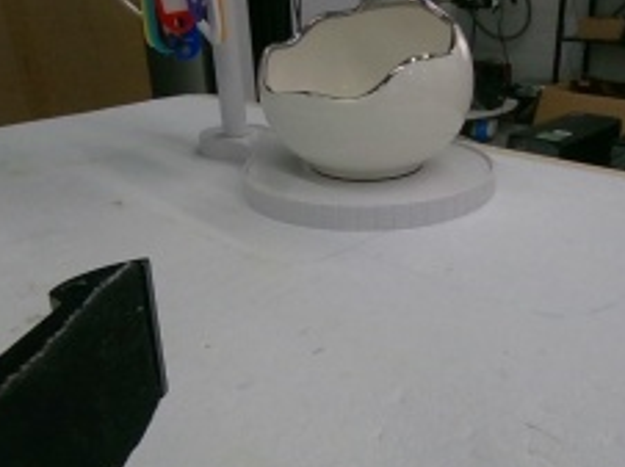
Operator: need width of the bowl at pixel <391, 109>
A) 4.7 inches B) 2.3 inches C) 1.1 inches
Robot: A
